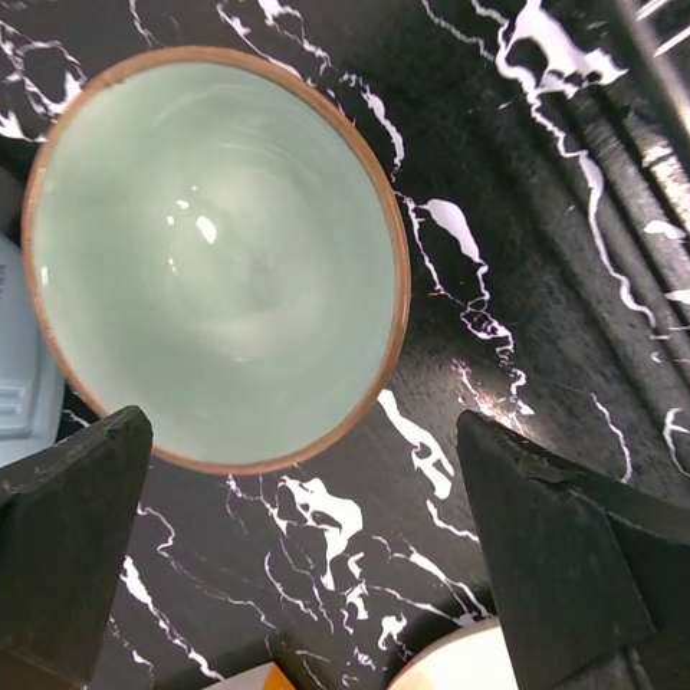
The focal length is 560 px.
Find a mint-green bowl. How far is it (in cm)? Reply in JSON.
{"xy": [216, 243], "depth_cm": 18.7}
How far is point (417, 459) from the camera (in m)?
0.22
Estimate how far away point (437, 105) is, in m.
0.18
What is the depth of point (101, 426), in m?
0.13
